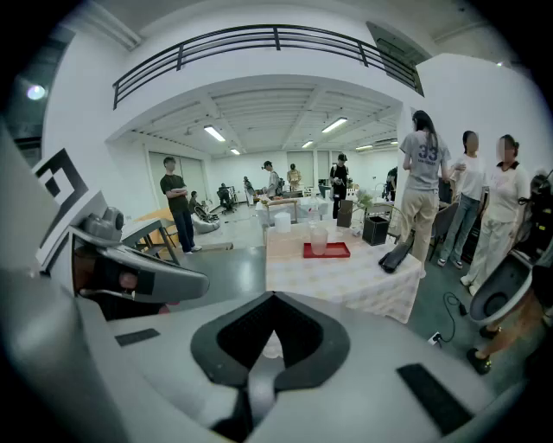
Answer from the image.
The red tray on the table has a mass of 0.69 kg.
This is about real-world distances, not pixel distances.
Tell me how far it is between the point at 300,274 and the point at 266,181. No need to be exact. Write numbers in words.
five hundred nineteen centimetres
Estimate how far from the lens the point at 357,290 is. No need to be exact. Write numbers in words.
thirty-three centimetres
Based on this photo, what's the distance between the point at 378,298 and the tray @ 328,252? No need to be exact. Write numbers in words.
twenty-seven centimetres
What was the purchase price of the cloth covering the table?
Cannot be determined from the photo.
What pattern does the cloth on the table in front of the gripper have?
The cloth has a checked pattern.
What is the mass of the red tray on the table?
The red tray has a mass of 0.69 kg.
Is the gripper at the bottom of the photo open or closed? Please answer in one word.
Closed
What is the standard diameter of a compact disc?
About 12 centimetres.
